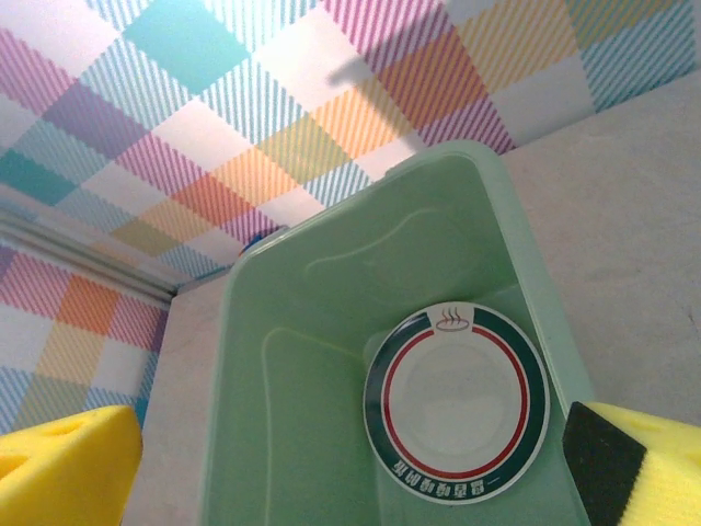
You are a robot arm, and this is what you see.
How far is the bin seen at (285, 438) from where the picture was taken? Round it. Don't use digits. Thirty-five centimetres
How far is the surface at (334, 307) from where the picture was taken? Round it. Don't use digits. Forty-three centimetres
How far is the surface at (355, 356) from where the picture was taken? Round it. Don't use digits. Forty-seven centimetres
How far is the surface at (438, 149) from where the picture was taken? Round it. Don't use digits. Thirty centimetres
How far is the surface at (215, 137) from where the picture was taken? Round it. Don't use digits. Fifty-two centimetres
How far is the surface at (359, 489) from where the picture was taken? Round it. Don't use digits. Thirty-nine centimetres
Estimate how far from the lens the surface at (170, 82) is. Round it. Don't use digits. Forty-five centimetres
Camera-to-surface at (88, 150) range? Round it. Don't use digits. Fifty-four centimetres
